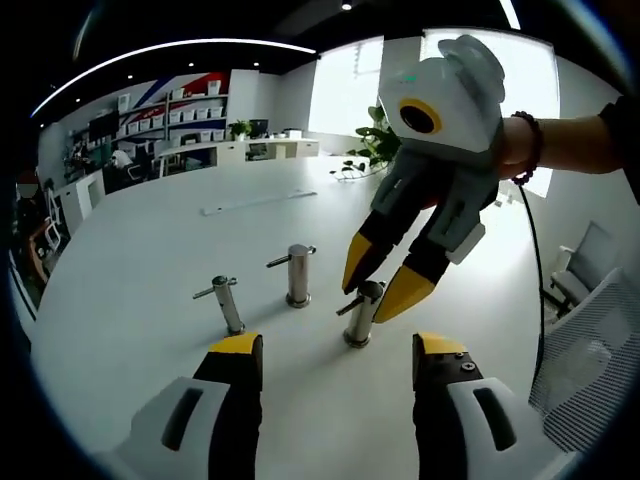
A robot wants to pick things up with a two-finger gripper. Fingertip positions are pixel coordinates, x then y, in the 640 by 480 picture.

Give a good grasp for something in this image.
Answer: [[193, 327], [251, 294]]

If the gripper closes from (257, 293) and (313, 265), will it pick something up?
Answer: Yes

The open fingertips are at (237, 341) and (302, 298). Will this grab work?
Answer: No

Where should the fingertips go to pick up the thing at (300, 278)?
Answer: [[259, 287], [314, 270]]

